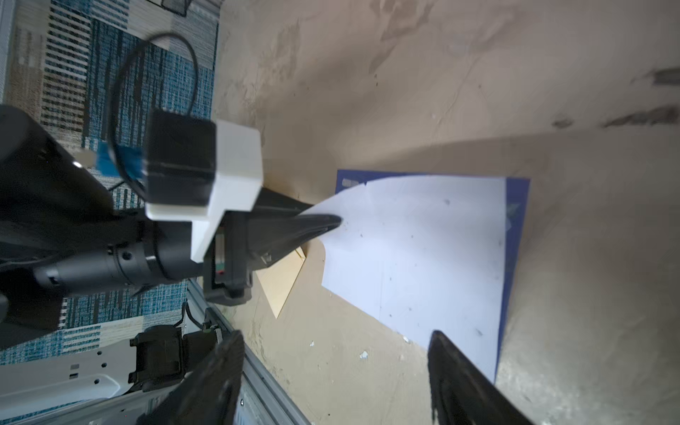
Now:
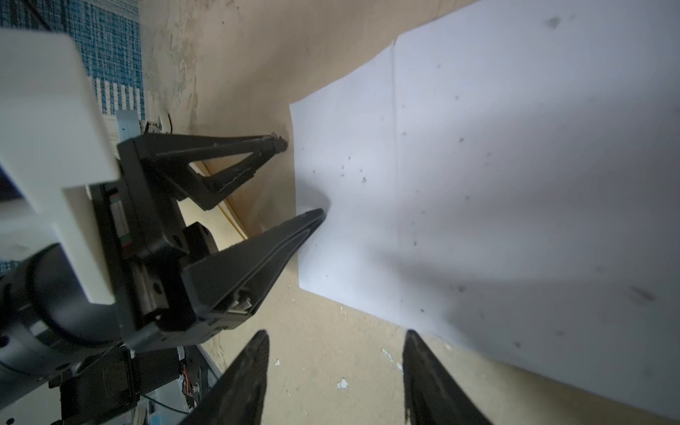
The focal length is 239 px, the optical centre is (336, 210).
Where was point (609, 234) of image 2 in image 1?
[514, 257]
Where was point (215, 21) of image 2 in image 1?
[288, 91]
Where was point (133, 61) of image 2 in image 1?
[203, 98]
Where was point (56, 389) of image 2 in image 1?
[134, 347]
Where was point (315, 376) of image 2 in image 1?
[342, 351]
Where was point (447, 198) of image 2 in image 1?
[438, 232]
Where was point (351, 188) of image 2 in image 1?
[380, 220]
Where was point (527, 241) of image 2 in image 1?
[478, 259]
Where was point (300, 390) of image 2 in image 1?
[329, 363]
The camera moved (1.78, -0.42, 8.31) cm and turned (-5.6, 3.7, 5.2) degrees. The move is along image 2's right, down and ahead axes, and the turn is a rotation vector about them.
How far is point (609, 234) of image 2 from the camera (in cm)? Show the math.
Same point in image 1: (514, 257)
Lens distortion: small
With the camera's turn undone = (514, 257) rotated by (5.6, -3.7, -5.2) degrees = (492, 217)
Shift in x = 492 - 609 = -117 px
Pixels from centre = 492 - 336 = 156 px
Depth = (focal length · move right - pixels from centre · move ahead) / shift = (239 · 1.78 - 156 · 8.31) / (-117) = (425.42 - 1296.36) / (-117) = -870.94 / (-117) = 7.4 cm
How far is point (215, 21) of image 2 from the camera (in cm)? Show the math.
Same point in image 1: (288, 91)
Lens distortion: small, but non-square pixels can throw off triangulation
Depth ≈ 25.7 cm
